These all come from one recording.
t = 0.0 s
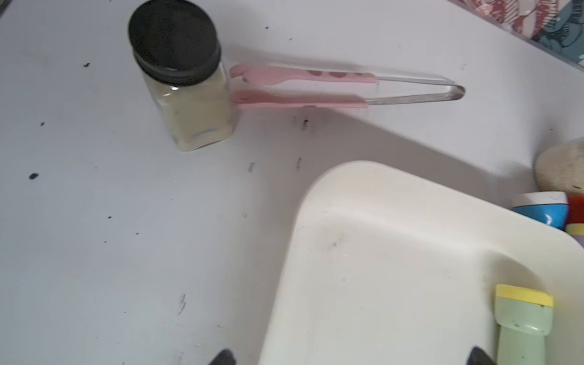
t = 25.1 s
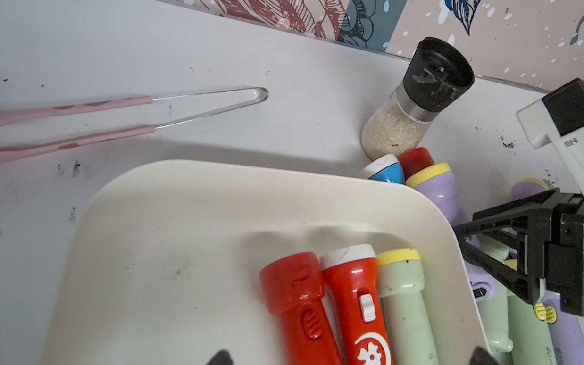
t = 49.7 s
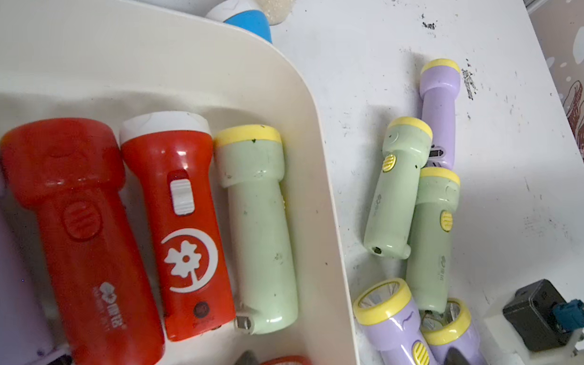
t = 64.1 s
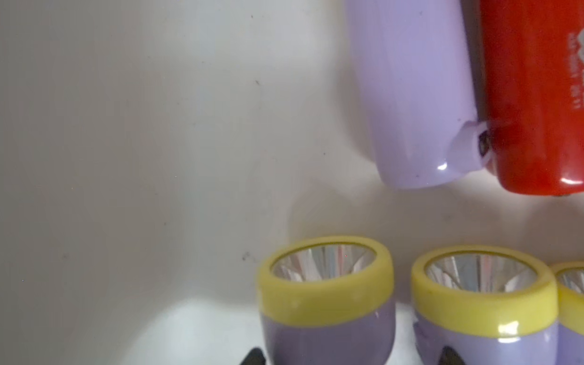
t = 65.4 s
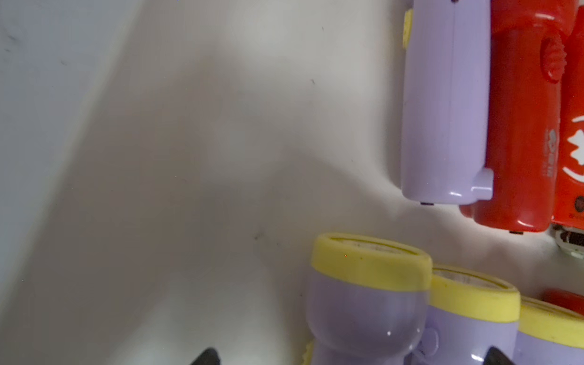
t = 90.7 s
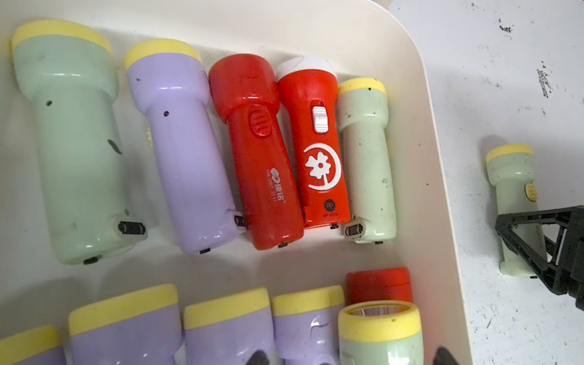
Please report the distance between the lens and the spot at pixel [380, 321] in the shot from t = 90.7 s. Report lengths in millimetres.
From the lens, the spot at pixel [380, 321] in the shot from t = 90.7 s is about 152 mm away.
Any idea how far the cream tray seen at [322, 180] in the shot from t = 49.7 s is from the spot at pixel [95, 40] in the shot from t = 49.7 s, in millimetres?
A string stretched from the cream tray seen at [322, 180] in the shot from t = 49.7 s to the spot at pixel [95, 40] in the shot from t = 49.7 s would measure 137 mm.
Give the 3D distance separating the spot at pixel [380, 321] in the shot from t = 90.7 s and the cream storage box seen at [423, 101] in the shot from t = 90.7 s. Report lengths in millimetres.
The straight-line distance between the spot at pixel [380, 321] in the shot from t = 90.7 s and the cream storage box seen at [423, 101] in the shot from t = 90.7 s is 148 mm.
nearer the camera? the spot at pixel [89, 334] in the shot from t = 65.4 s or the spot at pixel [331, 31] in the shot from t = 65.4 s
Comparing the spot at pixel [89, 334] in the shot from t = 65.4 s with the spot at pixel [331, 31] in the shot from t = 65.4 s, the nearer to the camera is the spot at pixel [89, 334] in the shot from t = 65.4 s.
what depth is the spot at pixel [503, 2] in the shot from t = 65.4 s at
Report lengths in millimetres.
The camera is separated from the spot at pixel [503, 2] in the shot from t = 65.4 s by 129 mm.
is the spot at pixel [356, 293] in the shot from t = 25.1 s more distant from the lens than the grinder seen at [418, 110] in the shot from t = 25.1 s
No.
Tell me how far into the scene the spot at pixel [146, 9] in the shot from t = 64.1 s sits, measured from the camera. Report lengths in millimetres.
Seen from the camera, the spot at pixel [146, 9] in the shot from t = 64.1 s lies at a depth of 134 mm.
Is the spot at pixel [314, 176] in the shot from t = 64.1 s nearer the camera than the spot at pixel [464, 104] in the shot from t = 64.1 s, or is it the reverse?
Looking at the spot at pixel [314, 176] in the shot from t = 64.1 s and the spot at pixel [464, 104] in the shot from t = 64.1 s, what sits nearer the lens is the spot at pixel [464, 104] in the shot from t = 64.1 s.
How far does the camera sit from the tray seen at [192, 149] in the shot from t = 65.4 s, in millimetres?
The tray seen at [192, 149] in the shot from t = 65.4 s is at a depth of 129 mm.
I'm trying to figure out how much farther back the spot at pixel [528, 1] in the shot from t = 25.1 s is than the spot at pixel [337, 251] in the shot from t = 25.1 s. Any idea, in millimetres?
The spot at pixel [528, 1] in the shot from t = 25.1 s sits deeper in the scene than the spot at pixel [337, 251] in the shot from t = 25.1 s, by 212 mm.
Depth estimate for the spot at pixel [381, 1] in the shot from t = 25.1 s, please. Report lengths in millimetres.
The distance from the camera to the spot at pixel [381, 1] in the shot from t = 25.1 s is 449 mm.
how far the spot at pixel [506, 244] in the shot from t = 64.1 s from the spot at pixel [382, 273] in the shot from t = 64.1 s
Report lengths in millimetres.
The distance separating the spot at pixel [506, 244] in the shot from t = 64.1 s and the spot at pixel [382, 273] in the shot from t = 64.1 s is roughly 67 mm.
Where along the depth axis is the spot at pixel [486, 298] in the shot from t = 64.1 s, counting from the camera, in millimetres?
The spot at pixel [486, 298] in the shot from t = 64.1 s is at a depth of 80 mm.
